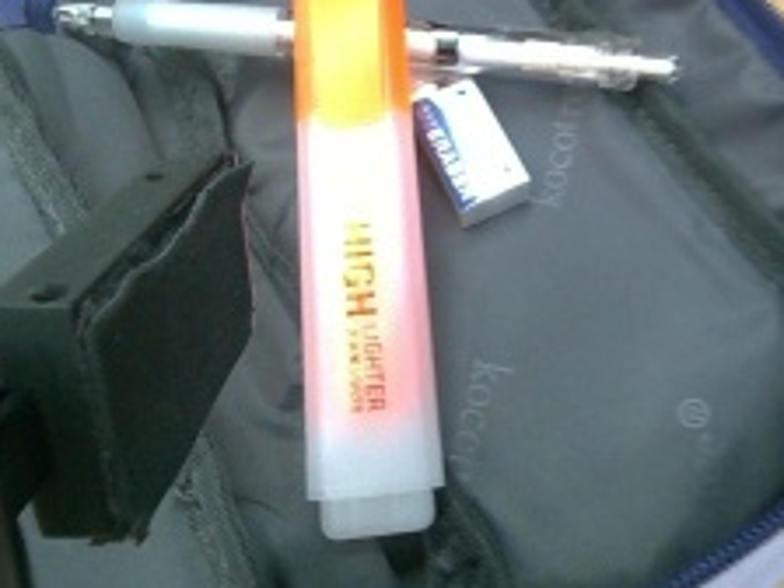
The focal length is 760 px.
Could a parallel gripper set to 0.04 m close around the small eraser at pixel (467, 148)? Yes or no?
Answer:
yes
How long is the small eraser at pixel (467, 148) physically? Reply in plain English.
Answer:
The longest side of the small eraser at pixel (467, 148) is approximately 0.034 m.
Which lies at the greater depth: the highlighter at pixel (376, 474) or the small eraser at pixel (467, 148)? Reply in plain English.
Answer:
Of the highlighter at pixel (376, 474) and the small eraser at pixel (467, 148), the more distant from the viewpoint is the small eraser.
